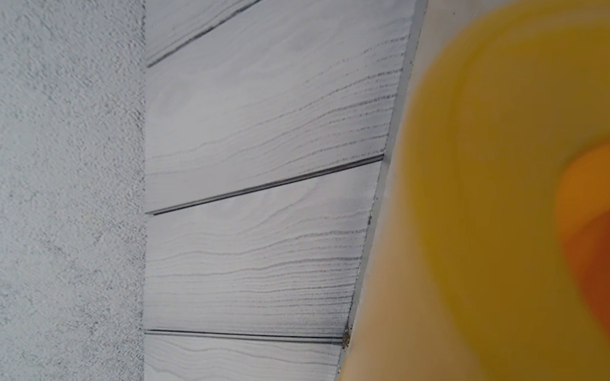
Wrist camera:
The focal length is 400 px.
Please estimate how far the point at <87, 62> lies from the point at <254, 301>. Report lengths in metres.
Roughly 0.266 metres
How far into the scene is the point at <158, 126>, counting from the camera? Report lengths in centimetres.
Roughly 38.8 centimetres
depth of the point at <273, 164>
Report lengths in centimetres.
Roughly 40.9 centimetres
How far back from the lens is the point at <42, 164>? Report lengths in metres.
Roughly 0.363 metres
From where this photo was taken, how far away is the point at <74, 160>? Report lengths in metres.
Roughly 0.377 metres
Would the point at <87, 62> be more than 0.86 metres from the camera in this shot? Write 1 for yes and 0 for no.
0
